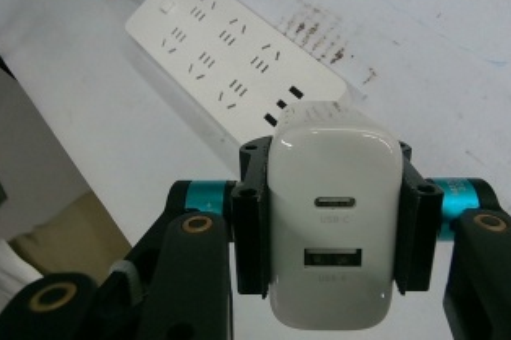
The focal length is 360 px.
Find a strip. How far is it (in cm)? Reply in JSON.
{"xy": [225, 56], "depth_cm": 29.2}
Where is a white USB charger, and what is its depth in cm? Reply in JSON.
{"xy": [332, 226], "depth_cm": 8.3}
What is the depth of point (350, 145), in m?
0.079
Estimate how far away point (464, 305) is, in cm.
6.8
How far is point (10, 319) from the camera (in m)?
0.050
